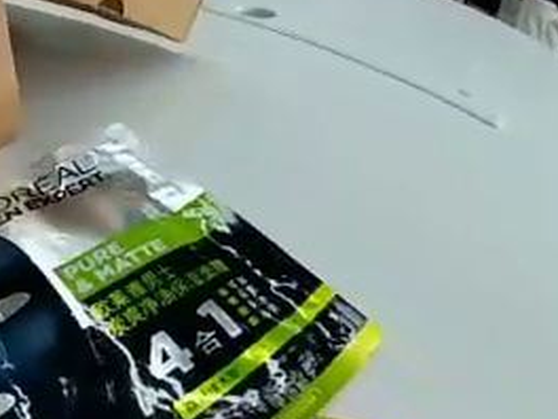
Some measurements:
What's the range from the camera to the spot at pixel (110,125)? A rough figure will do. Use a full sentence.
The spot at pixel (110,125) appears at a camera distance of 0.22 meters.
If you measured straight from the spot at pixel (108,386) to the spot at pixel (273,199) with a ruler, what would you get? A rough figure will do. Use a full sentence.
The vector from the spot at pixel (108,386) to the spot at pixel (273,199) has a length of 0.11 meters.
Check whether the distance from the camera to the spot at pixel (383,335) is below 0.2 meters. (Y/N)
Y.
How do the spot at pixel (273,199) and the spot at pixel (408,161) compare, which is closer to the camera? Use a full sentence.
In this photo, of the spot at pixel (273,199) and the spot at pixel (408,161), the one closer to the camera is the spot at pixel (273,199).
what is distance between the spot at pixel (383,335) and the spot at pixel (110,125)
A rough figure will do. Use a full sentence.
Going straight from the spot at pixel (383,335) to the spot at pixel (110,125) covers 0.17 meters.
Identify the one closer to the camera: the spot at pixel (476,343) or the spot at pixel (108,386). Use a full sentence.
Of the spot at pixel (476,343) and the spot at pixel (108,386), the shallower in depth is the spot at pixel (108,386).
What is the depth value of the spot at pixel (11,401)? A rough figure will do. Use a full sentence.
Judging by eye, the spot at pixel (11,401) is 0.10 meters from the camera.
